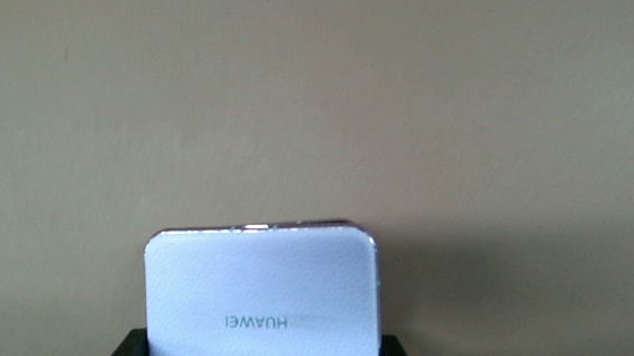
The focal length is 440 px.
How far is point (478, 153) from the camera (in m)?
0.16
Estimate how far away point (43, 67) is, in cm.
17.7
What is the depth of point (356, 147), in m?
0.17
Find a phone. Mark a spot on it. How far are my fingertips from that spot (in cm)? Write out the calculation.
Where the fingertips would meet: pixel (269, 348), depth ≈ 16.4 cm
Phone: pixel (264, 333), depth ≈ 13.5 cm
Forward = object depth - fingertip depth = 13.5 - 16.4 = -2.9 cm
Right of the fingertips ≈ 0.0 cm
Down from the fingertips ≈ -1.5 cm
Distance = √(forward² + right² + down²) = √((-2.9)² + 0.0² + (-1.5)²) = 3.3 cm
